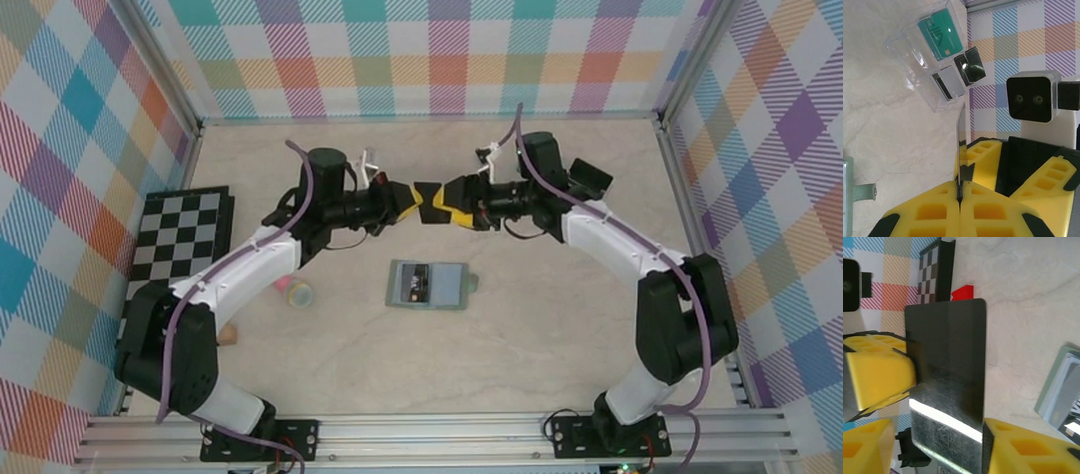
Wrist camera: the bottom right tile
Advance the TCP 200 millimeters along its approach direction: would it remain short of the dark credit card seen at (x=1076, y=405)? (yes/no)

No.

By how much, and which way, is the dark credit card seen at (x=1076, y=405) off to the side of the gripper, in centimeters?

Right 16 centimeters.

